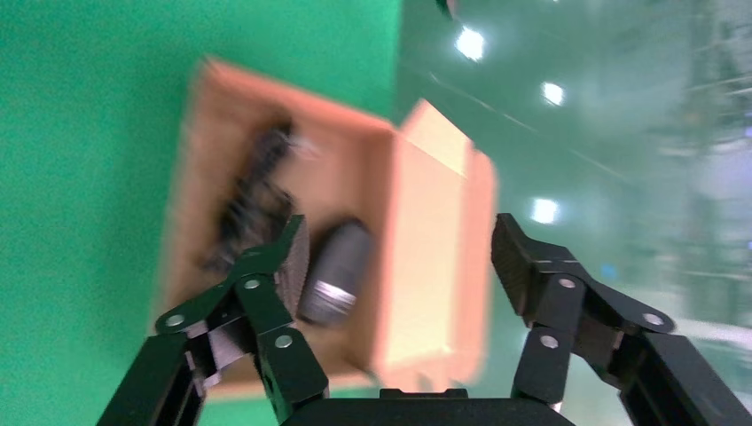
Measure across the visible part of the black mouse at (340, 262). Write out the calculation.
Real size ≈ 10.0 cm
Edge pixels: (320, 324), (355, 219)
Size in pixels = √((355 - 320)² + (324 - 219)²) = 111 px
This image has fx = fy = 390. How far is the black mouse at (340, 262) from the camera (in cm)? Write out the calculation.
Depth = focal length × real size / size in pixels = 390 × 10.0 / 111 = 35.1 cm
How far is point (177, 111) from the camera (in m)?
0.29
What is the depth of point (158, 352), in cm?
8.6
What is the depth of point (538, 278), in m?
0.12
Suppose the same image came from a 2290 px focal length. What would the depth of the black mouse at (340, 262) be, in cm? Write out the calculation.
Depth = focal length × real size / size in pixels = 2290 × 10.0 / 111 = 206.3 cm
